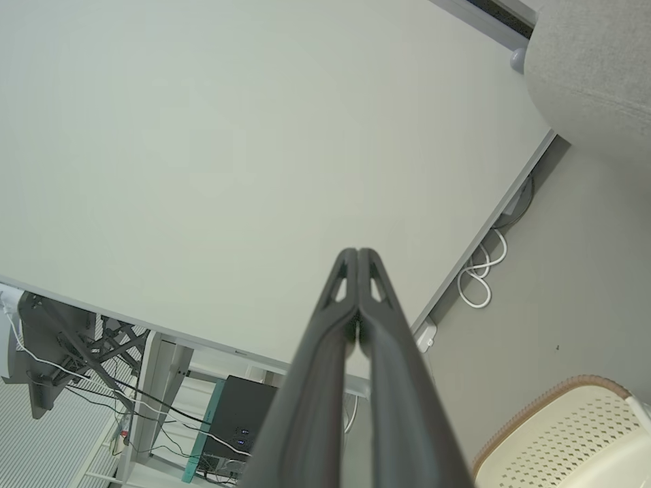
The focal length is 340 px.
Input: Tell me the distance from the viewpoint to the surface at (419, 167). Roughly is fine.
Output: 71 cm.
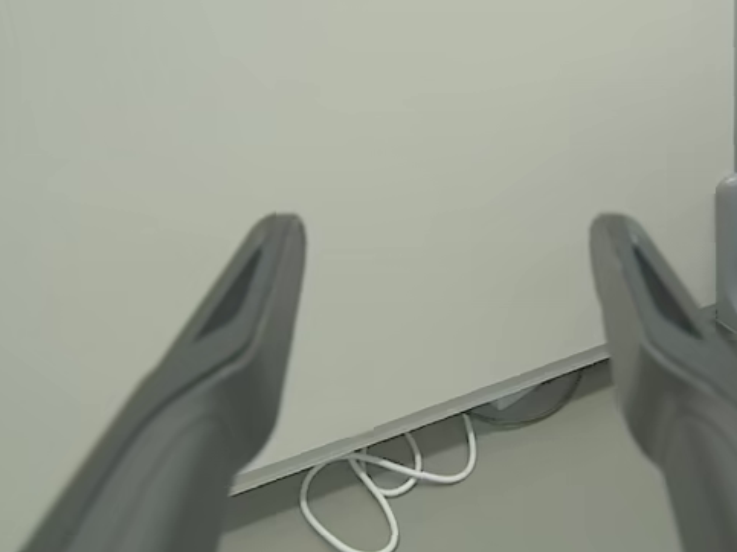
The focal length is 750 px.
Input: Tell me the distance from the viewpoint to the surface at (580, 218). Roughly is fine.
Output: 75 cm.
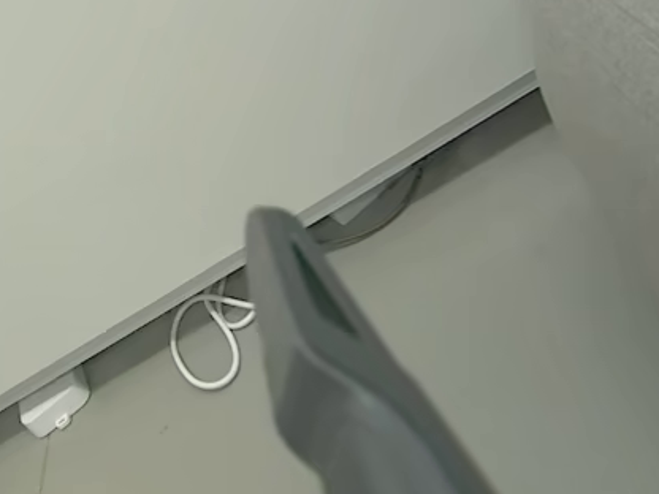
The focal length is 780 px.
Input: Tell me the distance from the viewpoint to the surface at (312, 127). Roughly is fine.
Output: 80 cm.
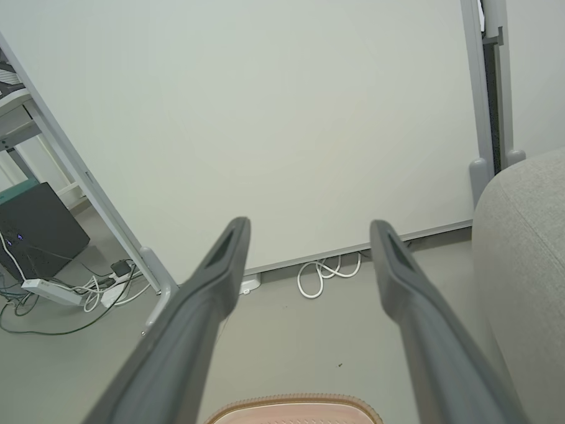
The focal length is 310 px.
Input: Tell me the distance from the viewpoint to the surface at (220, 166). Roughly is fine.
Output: 79 cm.
